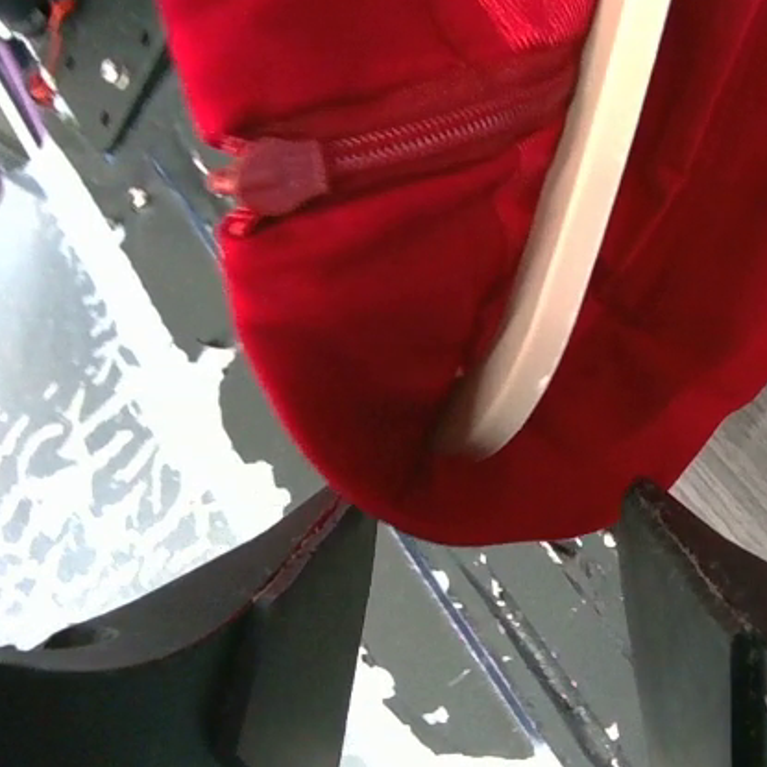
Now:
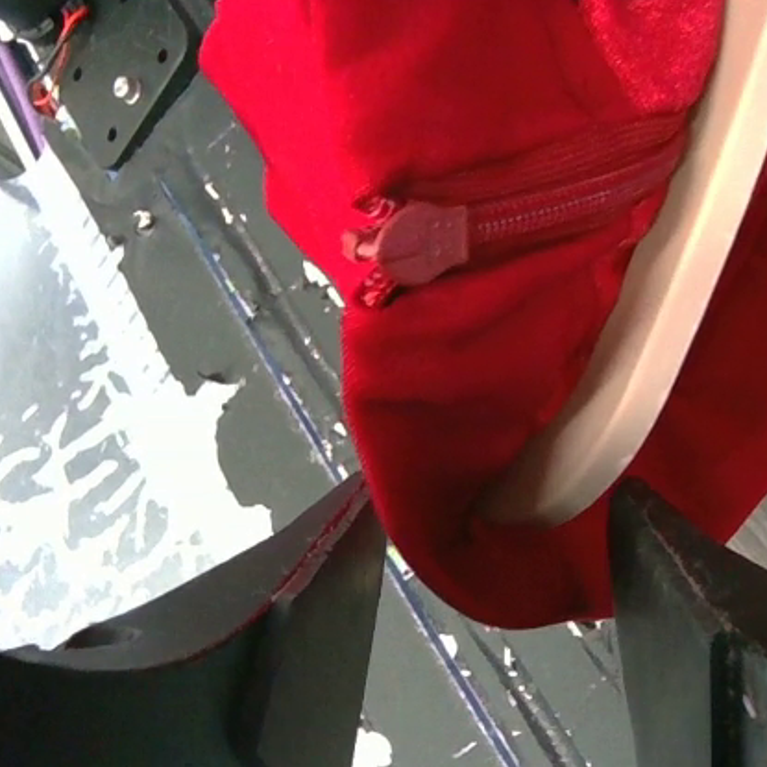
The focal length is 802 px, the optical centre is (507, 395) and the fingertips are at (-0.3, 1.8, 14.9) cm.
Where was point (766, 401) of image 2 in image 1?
[717, 324]
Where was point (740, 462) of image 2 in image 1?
[698, 390]
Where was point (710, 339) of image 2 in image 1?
[665, 271]
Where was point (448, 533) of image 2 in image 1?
[388, 466]
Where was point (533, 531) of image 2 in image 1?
[473, 459]
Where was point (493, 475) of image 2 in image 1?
[432, 410]
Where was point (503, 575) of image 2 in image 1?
[454, 501]
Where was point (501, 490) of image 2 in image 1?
[441, 424]
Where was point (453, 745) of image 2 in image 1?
[449, 674]
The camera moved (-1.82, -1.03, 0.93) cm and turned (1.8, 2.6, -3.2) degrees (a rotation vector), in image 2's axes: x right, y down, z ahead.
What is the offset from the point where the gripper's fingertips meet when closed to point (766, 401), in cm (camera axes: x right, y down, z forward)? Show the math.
Same point in image 1: (717, 324)
Lens distortion: small
Corrected for the turn = (717, 324) rotated by (-1.8, -2.6, 3.2) degrees = (681, 361)
Parallax in x = 681 - 766 = -85 px
Pixels from centre = 681 - 507 = 174 px
Depth = (focal length × move right - pixels from centre × move ahead) / parallax = (802 × (-1.82) - 174 × 0.93) / (-85) = (-1459.64 - 161.82) / (-85) = -1621.46 / (-85) = 19.1 cm
Right of the camera = (x - centre x) × depth / focal length = (766 - 507) × 19.1 / 802 = 6.2 cm
Down from the camera = (y - centre y) × depth / focal length = (401 - 395) × 19.1 / 802 = 0.1 cm
From the fingertips = (right, down, depth) - fingertips = (6.2, 0.1, 19.1) - (-0.3, 1.8, 14.9) = (6.5, -1.7, 4.2) cm
Between the fingers? no
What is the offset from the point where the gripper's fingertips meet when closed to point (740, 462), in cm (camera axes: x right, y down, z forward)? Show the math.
Same point in image 1: (698, 390)
Lens distortion: small
Corrected for the turn = (698, 390) rotated by (-1.8, -2.6, 3.2) degrees = (659, 425)
Parallax in x = 659 - 740 = -81 px
Pixels from centre = 659 - 507 = 152 px
Depth = (focal length × move right - pixels from centre × move ahead) / parallax = (802 × (-1.82) - 152 × 0.93) / (-81) = (-1459.64 - 141.36) / (-81) = -1601 / (-81) = 19.8 cm
Right of the camera = (x - centre x) × depth / focal length = (740 - 507) × 19.8 / 802 = 5.8 cm
Down from the camera = (y - centre y) × depth / focal length = (462 - 395) × 19.8 / 802 = 1.7 cm
From the fingertips = (right, down, depth) - fingertips = (5.8, 1.7, 19.8) - (-0.3, 1.8, 14.9) = (6.1, -0.1, 4.9) cm
Between the fingers? no
